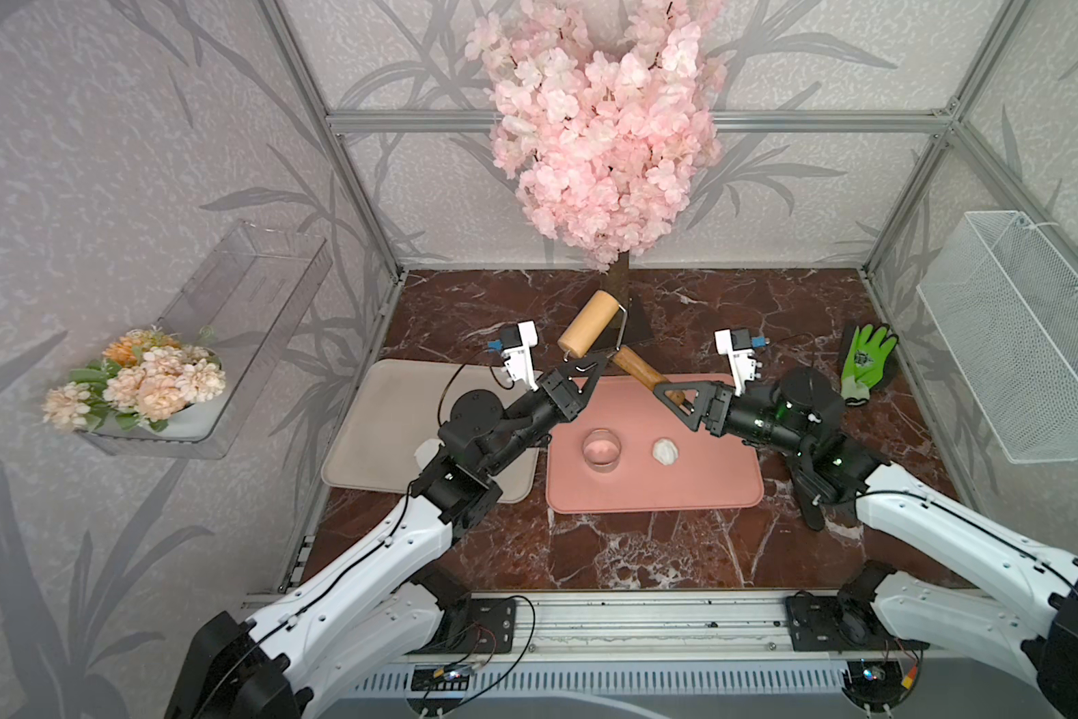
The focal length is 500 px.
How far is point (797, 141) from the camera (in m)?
1.029
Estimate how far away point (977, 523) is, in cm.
48.5
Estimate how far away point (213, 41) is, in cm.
72.0
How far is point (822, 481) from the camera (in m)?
0.582
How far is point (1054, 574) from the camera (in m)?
0.432
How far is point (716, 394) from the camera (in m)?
0.650
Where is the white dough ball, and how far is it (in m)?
(665, 452), 0.899 m
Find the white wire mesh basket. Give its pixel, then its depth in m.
(1055, 382), 0.625 m
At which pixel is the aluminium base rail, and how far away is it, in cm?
(573, 655), 73.7 cm
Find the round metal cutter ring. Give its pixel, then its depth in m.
(601, 447), 0.937 m
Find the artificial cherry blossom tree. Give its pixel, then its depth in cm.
(604, 144), 64.4 cm
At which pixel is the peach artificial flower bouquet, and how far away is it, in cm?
(149, 376), 50.5 cm
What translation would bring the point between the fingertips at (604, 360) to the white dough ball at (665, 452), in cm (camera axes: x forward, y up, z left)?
20.8, -18.5, -10.5
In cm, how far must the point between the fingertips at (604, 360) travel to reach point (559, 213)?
21.3
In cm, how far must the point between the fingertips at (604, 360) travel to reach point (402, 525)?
31.0
